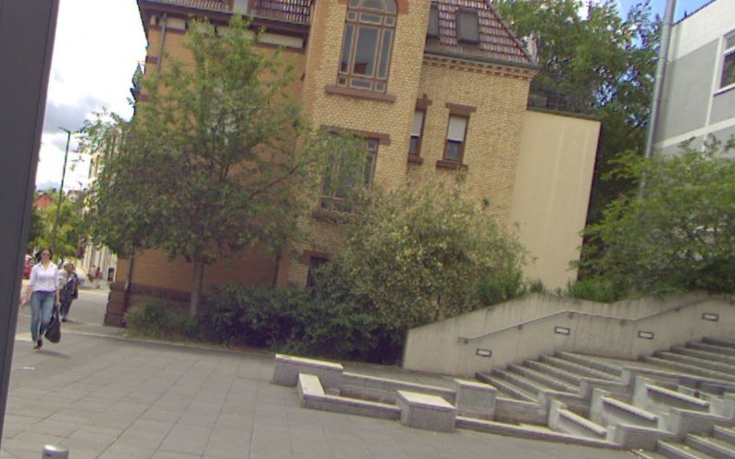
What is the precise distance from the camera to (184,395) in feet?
38.5

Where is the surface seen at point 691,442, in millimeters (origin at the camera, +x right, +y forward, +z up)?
(4081, 12525, -2669)

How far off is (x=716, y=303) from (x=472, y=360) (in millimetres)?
5503

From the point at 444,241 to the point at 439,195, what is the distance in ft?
3.43

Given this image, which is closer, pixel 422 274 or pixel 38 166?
pixel 38 166

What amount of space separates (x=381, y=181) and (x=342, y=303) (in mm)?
4528

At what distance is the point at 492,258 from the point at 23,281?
19550 mm

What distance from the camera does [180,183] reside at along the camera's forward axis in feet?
66.5

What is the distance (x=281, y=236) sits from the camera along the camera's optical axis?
71.9 ft

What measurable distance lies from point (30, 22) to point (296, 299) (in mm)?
18697

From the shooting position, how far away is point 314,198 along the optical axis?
20.9 meters

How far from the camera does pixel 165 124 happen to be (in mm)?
22321

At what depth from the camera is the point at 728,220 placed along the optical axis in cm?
2214

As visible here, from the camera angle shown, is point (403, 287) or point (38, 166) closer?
point (38, 166)

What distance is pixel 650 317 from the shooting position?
2194 centimetres

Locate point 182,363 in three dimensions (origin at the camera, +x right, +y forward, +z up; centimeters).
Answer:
(-337, 1636, -235)

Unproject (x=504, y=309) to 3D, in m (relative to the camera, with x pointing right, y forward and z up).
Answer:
(3.03, 21.63, -1.78)

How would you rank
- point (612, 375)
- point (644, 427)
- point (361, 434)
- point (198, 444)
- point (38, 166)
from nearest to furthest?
point (38, 166), point (198, 444), point (361, 434), point (644, 427), point (612, 375)

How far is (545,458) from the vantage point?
35.2ft

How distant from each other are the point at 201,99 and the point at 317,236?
591cm

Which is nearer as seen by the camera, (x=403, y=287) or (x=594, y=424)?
(x=594, y=424)

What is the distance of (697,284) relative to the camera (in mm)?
21842

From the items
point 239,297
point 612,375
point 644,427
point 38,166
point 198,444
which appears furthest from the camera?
point 239,297
